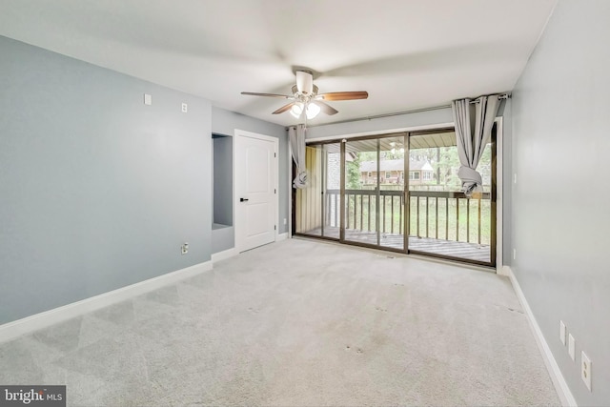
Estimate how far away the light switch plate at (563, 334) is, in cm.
146.9
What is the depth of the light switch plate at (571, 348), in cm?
133.3
